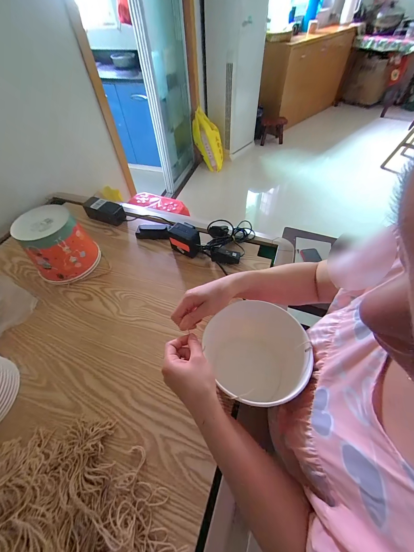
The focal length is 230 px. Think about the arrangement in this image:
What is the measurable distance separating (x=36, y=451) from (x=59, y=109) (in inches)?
50.67

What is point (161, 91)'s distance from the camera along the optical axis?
1691mm

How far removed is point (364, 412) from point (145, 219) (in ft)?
2.334

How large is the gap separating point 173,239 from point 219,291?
287 millimetres

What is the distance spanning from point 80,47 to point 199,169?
1386mm

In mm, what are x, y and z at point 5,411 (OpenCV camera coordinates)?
(-369, 248, 420)

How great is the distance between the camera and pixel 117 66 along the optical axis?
80.32 inches

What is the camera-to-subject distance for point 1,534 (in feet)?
0.944

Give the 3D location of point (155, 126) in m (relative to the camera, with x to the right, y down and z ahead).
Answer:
(-0.419, -1.221, 1.865)

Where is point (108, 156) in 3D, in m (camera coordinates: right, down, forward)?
(-0.532, -0.648, 1.240)

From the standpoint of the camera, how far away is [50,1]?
0.828 meters

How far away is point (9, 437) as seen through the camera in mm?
395

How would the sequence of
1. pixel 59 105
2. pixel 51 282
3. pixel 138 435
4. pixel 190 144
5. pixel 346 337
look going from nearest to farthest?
1. pixel 346 337
2. pixel 138 435
3. pixel 51 282
4. pixel 59 105
5. pixel 190 144

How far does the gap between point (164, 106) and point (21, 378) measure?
203.8cm

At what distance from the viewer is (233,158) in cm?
233.0

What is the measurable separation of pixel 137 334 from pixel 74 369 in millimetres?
137

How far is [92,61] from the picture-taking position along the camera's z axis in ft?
3.334

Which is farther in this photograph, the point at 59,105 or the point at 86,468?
the point at 59,105

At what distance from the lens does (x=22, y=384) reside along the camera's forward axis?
0.450 m

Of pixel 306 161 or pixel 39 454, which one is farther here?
pixel 306 161

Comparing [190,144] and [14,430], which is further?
[190,144]

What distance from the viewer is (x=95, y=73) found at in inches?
40.95

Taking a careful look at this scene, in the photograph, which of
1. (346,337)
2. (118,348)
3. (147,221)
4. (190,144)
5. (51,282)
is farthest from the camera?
(190,144)
